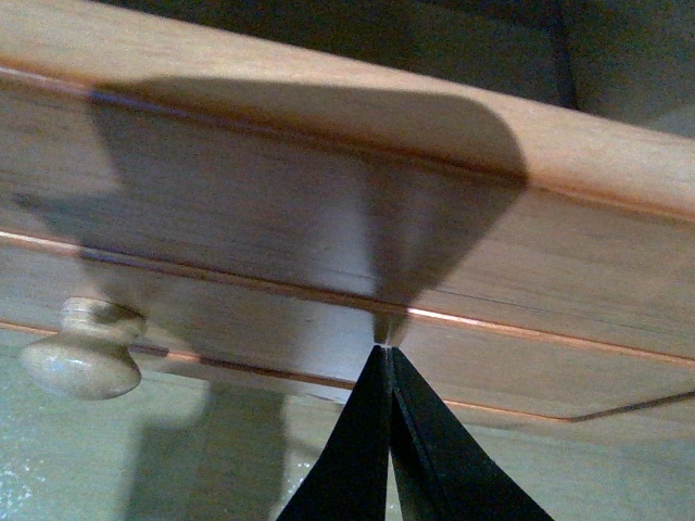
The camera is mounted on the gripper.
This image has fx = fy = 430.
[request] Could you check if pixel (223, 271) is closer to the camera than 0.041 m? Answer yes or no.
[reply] no
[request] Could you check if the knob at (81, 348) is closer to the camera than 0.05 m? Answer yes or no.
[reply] no
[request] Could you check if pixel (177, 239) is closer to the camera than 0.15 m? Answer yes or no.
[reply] yes
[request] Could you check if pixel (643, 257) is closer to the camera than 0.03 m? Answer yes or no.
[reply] no
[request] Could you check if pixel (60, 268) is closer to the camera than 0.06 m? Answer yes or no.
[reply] no
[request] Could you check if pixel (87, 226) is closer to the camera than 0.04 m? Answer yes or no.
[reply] no
